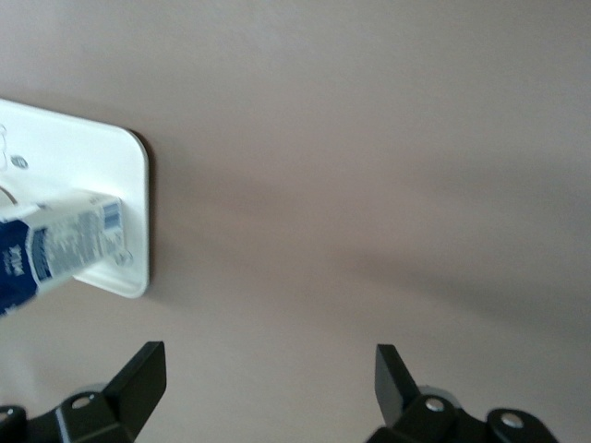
**Question:** How far back from the lens is the milk seen at column 55, row 251 (meters)? Leave out the unit.
**Answer:** 0.36

**Question:** How far back from the lens is pixel column 575, row 28 (meters)? Leave out the unit.
**Answer:** 0.25

**Question:** How far back from the lens is pixel column 141, row 301 (meters)? Leave out the unit.
**Answer:** 0.48

**Question:** How far back from the lens is pixel column 91, row 301 (meters)? Leave out the unit.
**Answer:** 0.51

**Question:** How far back from the lens is pixel column 343, row 141 (meters)? Leave out the unit.
**Answer:** 0.33

**Question:** How far back from the lens is pixel column 410, row 293 (meters)? Leave out the unit.
**Answer:** 0.36

**Question:** pixel column 270, row 96 further than 0.8 meters from cam
**Answer:** No.

**Question:** Pixel column 267, row 228 is how far from the camera (meters)? Leave out the unit.
**Answer:** 0.38

